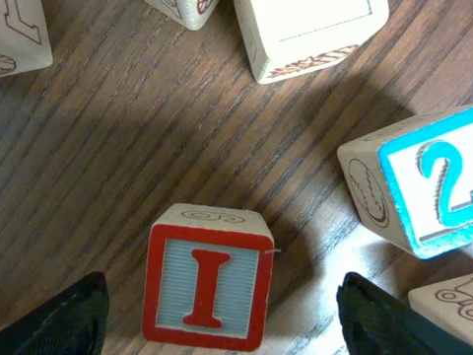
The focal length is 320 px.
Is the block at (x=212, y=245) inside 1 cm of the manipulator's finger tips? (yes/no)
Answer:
no
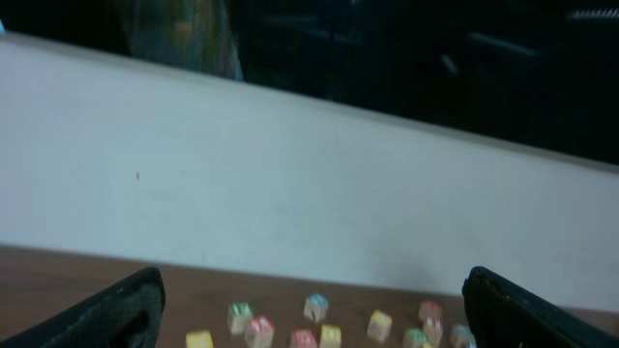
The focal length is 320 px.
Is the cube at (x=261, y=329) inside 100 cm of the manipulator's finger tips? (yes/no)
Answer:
yes
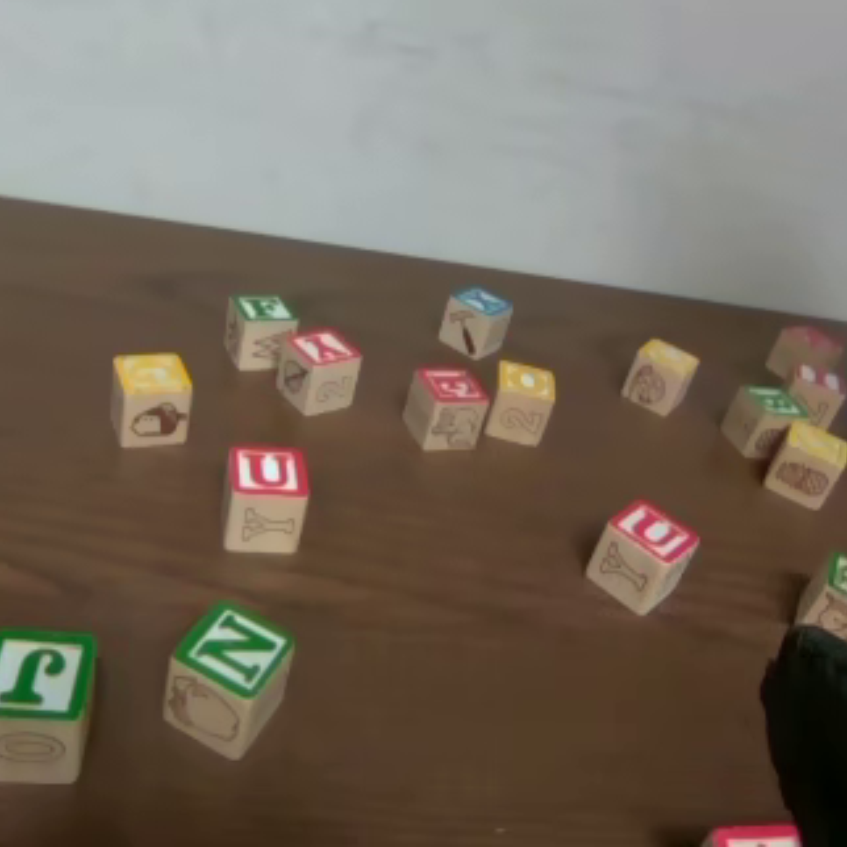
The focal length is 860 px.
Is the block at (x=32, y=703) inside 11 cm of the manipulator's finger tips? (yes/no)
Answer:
no
